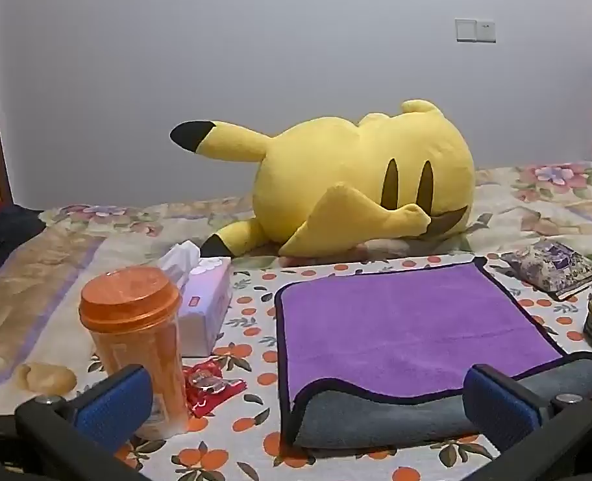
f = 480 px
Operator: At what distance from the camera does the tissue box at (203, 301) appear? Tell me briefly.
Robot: Approximately 20.1 inches.
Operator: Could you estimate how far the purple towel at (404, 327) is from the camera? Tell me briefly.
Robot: Somewhere near 20.7 inches.
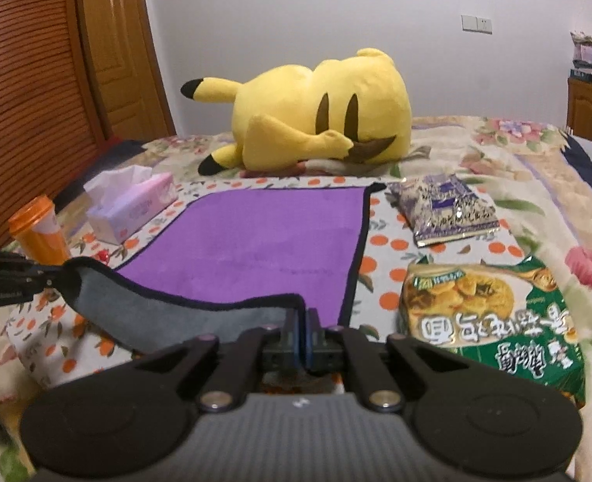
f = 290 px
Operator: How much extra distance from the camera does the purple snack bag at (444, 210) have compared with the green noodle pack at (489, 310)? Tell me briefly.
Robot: Just about 5.5 inches.
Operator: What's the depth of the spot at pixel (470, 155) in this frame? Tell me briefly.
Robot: 20.9 inches.
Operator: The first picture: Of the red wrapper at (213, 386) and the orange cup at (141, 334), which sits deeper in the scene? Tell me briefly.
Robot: The red wrapper lies farther out.
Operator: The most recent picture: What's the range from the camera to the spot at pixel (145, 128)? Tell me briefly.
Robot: Approximately 63.0 inches.
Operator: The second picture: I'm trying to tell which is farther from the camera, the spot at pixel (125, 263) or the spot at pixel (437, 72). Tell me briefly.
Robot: the spot at pixel (437, 72)
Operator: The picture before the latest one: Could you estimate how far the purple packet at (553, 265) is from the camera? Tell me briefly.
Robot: That's 23.3 inches.
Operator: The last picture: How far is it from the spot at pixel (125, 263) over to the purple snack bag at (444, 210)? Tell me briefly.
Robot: Approximately 16.3 inches.
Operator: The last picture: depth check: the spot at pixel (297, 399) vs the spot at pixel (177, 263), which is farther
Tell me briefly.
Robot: Looks like the spot at pixel (177, 263).
